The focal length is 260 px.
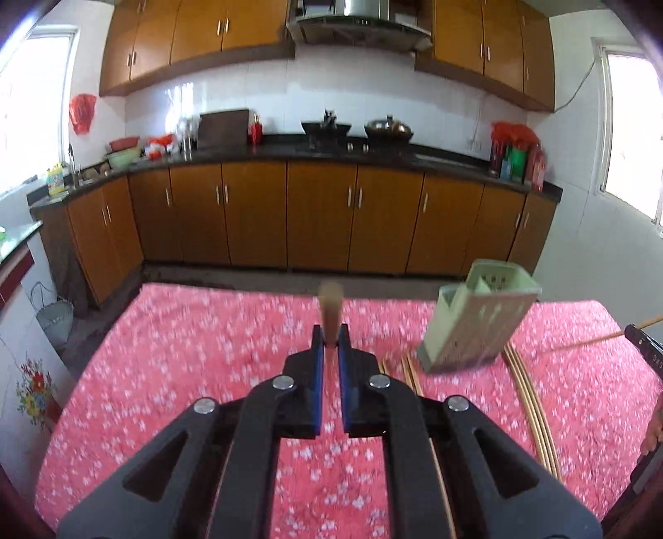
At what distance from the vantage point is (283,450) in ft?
0.67

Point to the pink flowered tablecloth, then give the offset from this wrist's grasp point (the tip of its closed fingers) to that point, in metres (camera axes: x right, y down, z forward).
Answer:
[186,352], offset (-0.197, 0.077, 0.166)

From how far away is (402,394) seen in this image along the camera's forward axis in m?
0.07

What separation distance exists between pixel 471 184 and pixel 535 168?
0.69m

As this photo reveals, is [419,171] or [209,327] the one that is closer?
[209,327]

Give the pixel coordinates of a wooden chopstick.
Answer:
(330, 307)

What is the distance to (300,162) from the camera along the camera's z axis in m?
1.25

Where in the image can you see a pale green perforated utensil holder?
(476, 323)

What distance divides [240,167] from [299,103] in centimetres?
75.0

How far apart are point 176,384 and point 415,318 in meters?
0.37

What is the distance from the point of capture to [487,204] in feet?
4.37

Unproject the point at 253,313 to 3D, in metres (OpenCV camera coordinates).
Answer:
(-0.119, 0.066, 0.383)

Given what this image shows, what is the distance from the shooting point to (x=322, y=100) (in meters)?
1.53

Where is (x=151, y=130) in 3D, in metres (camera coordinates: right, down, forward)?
(-1.563, -1.221, 1.559)

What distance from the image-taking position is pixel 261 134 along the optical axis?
160.0cm

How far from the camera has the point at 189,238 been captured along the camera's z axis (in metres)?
1.48

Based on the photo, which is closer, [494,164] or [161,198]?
[161,198]

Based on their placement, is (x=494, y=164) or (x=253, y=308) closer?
(x=253, y=308)

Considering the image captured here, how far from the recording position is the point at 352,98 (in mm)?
1517

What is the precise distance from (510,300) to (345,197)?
120.3cm
